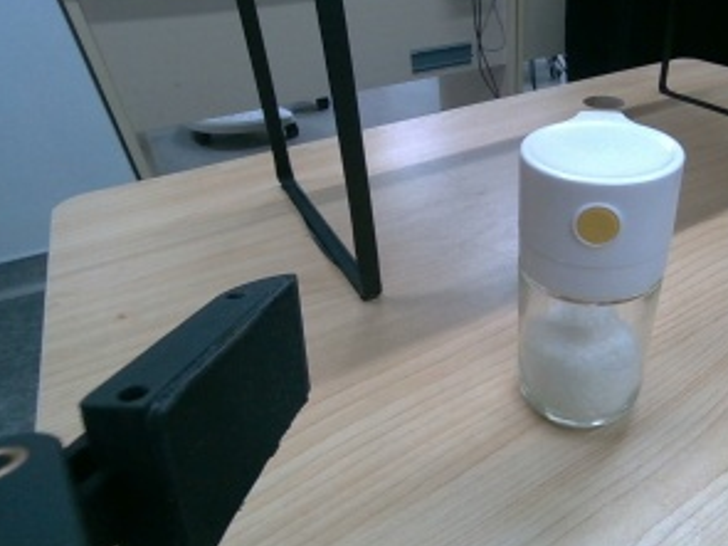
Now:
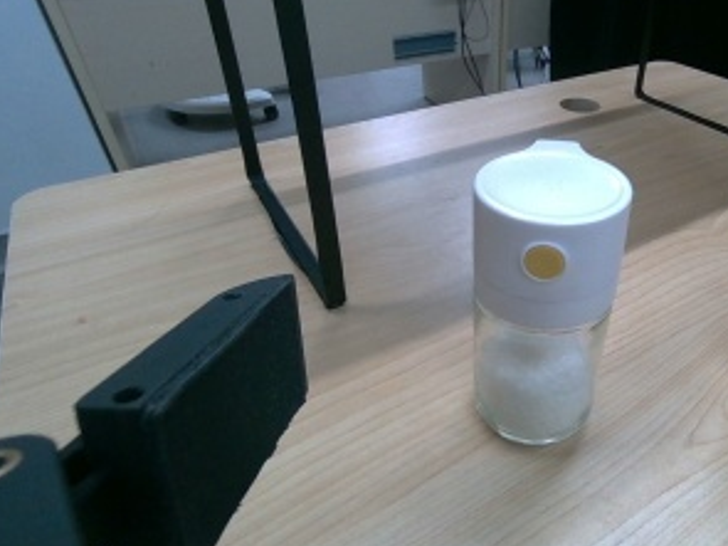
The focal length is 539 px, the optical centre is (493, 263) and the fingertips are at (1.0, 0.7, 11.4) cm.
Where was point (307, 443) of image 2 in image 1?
[348, 430]
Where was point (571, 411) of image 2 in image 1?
[621, 390]
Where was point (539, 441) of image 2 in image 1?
[588, 423]
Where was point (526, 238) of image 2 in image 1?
[579, 200]
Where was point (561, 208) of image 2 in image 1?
[613, 169]
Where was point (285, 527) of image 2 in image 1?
[331, 512]
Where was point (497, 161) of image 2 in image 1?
[541, 131]
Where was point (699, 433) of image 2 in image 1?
out of view
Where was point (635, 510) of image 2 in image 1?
[693, 492]
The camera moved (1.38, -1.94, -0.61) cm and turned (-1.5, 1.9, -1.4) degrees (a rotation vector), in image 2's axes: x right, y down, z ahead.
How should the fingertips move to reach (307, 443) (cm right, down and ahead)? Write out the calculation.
Same point in image 1: (348, 430)
Lens distortion: small
Without the rotation = (348, 430) rotated by (1.5, -1.9, 1.4) degrees = (326, 412)
Parallax in y = 412 − 443 = -31 px
Pixels from centre = 412 − 263 = 149 px
Depth = (focal length × move down − pixels from centre × move ahead) / parallax = (539 × (-1.94) − 149 × (-0.61)) / (-31) = (-1045.66 − (-90.89)) / (-31) = -954.77 / (-31) = 30.8 cm
Right of the camera = (x − centre x) × depth / focal length = (307 − 493) × 30.8 / 539 = -10.6 cm
Down from the camera = (y − centre y) × depth / focal length = (443 − 263) × 30.8 / 539 = 10.3 cm
Offset = (right, down, depth) − fingertips = (-10.6, 10.3, 30.8) − (1.0, 0.7, 11.4) = (-11.6, 9.6, 19.4) cm
Would the fingertips close on that exact spot? no
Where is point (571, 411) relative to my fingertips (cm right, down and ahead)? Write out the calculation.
Same point in image 1: (621, 390)
Lens distortion: small
Without the rotation = (621, 390) rotated by (1.5, -1.9, 1.4) degrees = (599, 377)
Parallax in y = 377 − 411 = -34 px
Pixels from centre = 377 − 263 = 114 px
Depth = (focal length × move down − pixels from centre × move ahead) / parallax = (539 × (-1.94) − 114 × (-0.61)) / (-34) = (-1045.66 − (-69.54)) / (-34) = -976.12 / (-34) = 28.7 cm
Right of the camera = (x − centre x) × depth / focal length = (571 − 493) × 28.7 / 539 = 4.2 cm
Down from the camera = (y − centre y) × depth / focal length = (411 − 263) × 28.7 / 539 = 7.9 cm
Offset = (right, down, depth) − fingertips = (4.2, 7.9, 28.7) − (1.0, 0.7, 11.4) = (3.2, 7.2, 17.3) cm
Would the fingertips close on that exact spot? no
